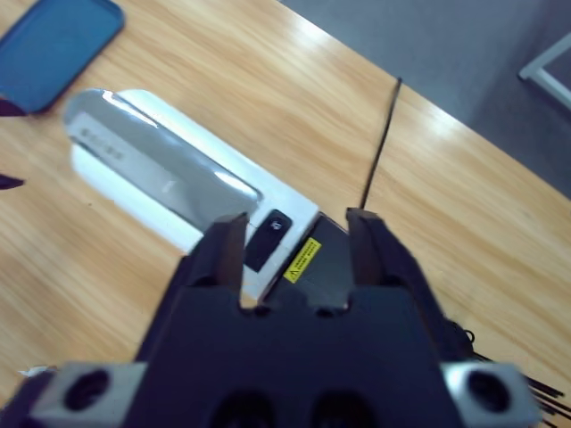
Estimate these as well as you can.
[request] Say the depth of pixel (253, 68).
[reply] I'd estimate 44.4 cm.
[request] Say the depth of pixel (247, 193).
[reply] I'd estimate 20.2 cm.
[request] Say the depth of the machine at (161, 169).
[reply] I'd estimate 20.0 cm.
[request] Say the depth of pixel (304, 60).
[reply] I'd estimate 45.2 cm.
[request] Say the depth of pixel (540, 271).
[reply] I'd estimate 43.4 cm.
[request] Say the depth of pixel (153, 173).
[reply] I'd estimate 20.0 cm.
